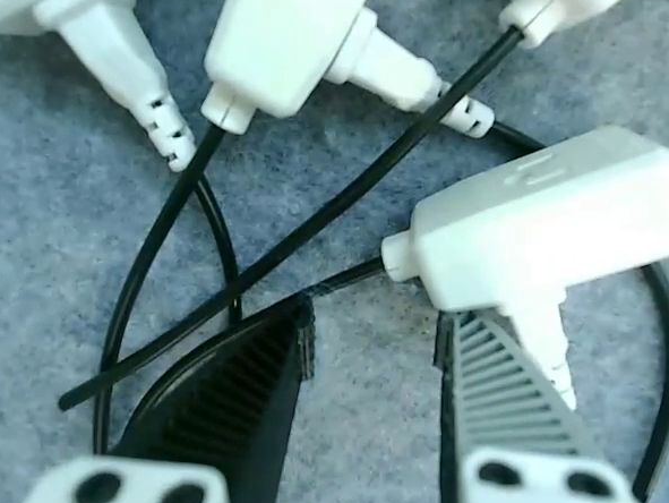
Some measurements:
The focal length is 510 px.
Estimate the depth separation of point (425,470) relative to point (483,101). Use inches. Answer: 0.9 inches
Compute the norm of the vector from point (483,101) to point (76,67). Use inches. Answer: 3.7 inches
Does point (76,67) sit beyond the 2 inches mark from the camera? Answer: Yes
Verify: point (156,241) has smaller depth from the camera than point (110,6). Answer: No
